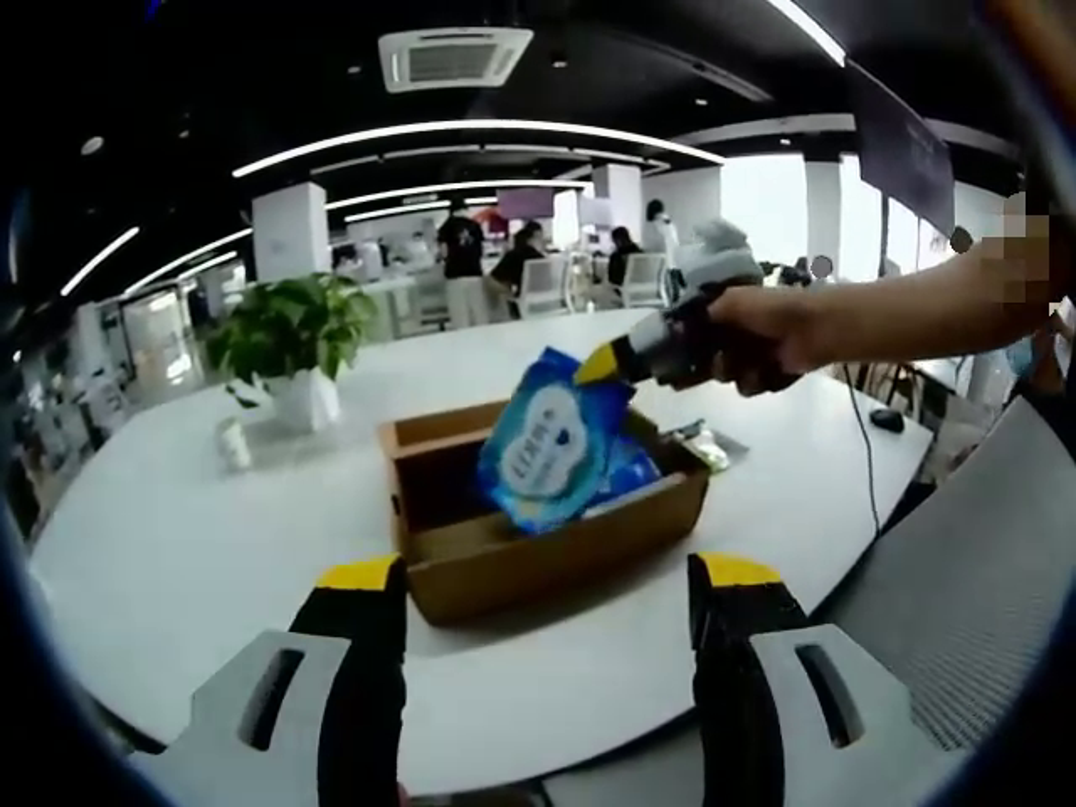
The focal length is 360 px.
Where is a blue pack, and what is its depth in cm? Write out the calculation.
Position in the image: (543, 461)
Opposite edges: (519, 525), (592, 383)
Apparent size = √((592 − 519)² + (525 − 383)²) = 160 px
True size ≈ 14.5 cm
Distance = focal length × true size / apparent size = 360 × 14.5 / 160 = 32.6 cm
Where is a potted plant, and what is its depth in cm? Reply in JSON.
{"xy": [286, 357], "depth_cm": 47.3}
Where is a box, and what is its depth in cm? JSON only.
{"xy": [473, 562], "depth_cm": 23.7}
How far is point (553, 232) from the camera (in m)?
5.589
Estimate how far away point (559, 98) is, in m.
3.261
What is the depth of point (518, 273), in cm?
283.7
